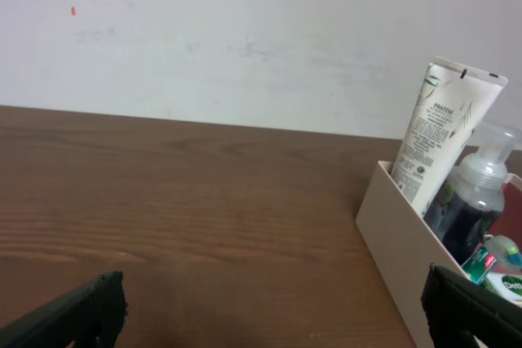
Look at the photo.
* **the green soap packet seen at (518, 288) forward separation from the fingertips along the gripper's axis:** 15.7 cm
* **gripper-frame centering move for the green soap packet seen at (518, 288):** right by 24.8 cm, down by 16.5 cm
